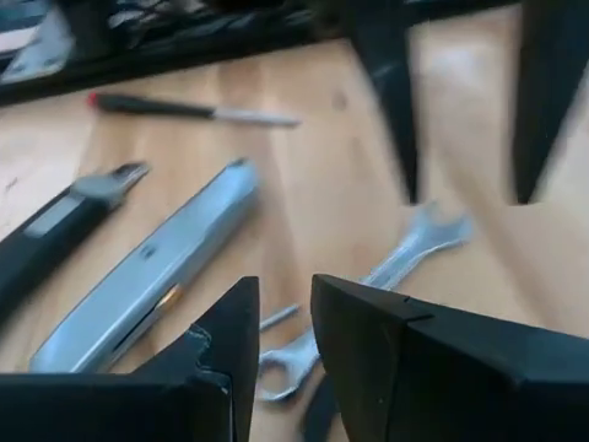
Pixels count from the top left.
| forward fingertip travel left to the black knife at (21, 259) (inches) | 3.3 |
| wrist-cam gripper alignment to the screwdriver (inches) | 2.4 to the left / 1.3 up |
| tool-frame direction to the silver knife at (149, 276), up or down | down |
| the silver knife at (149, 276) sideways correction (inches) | 2.3 to the left |
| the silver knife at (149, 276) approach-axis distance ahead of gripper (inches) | 2.6 |
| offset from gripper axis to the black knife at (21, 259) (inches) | 5.0 to the left / 1.1 down |
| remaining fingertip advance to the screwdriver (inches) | 7.9 |
